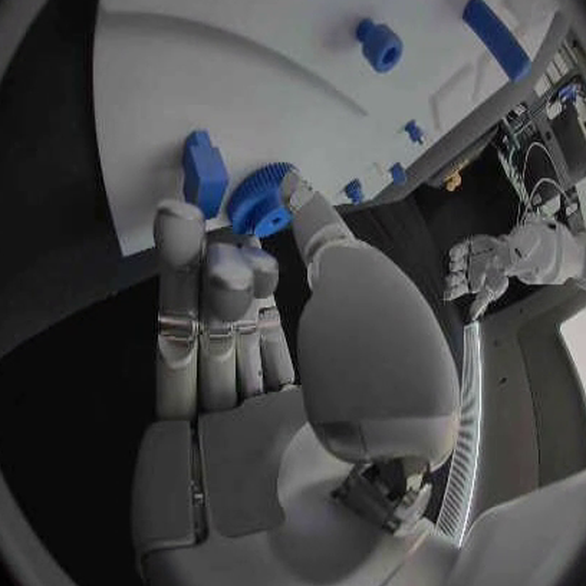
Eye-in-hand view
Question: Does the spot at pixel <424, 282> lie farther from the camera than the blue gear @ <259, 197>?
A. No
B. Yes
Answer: B

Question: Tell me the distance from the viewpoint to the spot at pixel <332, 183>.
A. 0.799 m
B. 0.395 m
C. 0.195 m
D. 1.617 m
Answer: C

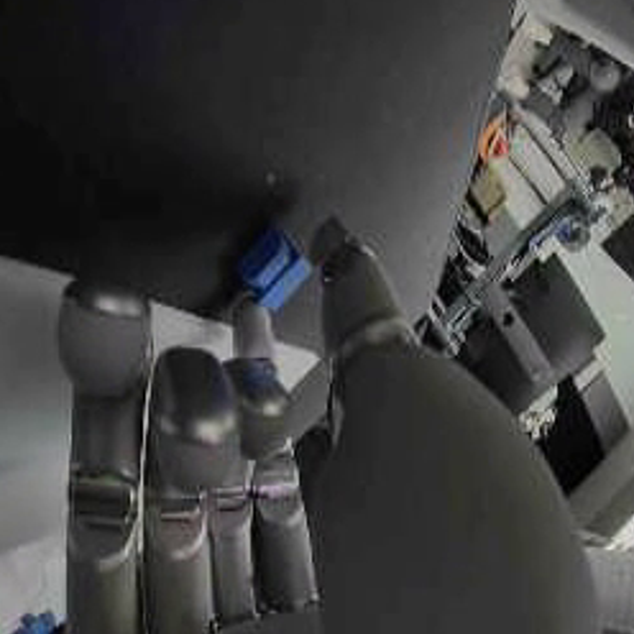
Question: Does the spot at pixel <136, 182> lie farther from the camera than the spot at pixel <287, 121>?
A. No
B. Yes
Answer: A

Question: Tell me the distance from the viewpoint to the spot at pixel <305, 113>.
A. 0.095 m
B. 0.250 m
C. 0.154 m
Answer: A

